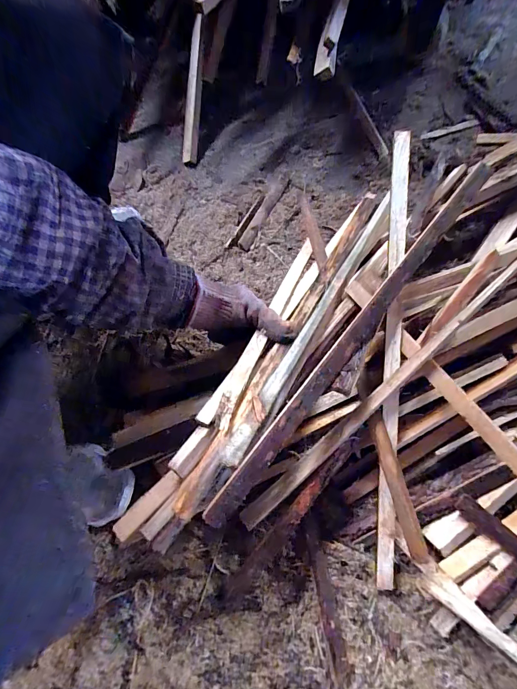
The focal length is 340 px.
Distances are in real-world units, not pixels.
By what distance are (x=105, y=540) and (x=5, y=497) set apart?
12.43 inches

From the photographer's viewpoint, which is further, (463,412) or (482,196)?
(482,196)

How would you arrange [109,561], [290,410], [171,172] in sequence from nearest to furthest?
1. [290,410]
2. [109,561]
3. [171,172]

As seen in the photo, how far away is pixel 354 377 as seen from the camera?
12.92 inches

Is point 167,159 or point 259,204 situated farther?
point 167,159

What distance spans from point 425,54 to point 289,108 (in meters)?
0.38

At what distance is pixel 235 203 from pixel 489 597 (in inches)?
24.91

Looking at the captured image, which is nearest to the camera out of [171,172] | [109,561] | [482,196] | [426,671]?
[426,671]

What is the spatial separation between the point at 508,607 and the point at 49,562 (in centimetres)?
43.5

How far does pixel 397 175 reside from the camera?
1.226 feet

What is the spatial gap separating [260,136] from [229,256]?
11.98 inches

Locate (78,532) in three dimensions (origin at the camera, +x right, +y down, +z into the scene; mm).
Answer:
(-88, 92, 165)

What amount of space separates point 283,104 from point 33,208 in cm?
62.8

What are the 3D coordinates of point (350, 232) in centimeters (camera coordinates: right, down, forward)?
(12.8, -15.6, 47.9)

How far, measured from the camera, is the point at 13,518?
15.0 cm

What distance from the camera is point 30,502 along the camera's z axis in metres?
0.16

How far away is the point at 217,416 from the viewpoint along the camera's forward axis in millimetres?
339

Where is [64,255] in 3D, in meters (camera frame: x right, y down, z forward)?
(-0.152, -0.070, 0.265)

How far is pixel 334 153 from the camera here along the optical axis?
66.9cm

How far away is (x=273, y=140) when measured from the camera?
2.180ft

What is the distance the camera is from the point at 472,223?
0.57 meters

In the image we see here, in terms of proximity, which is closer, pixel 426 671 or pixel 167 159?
pixel 426 671

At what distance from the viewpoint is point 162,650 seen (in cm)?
37.1
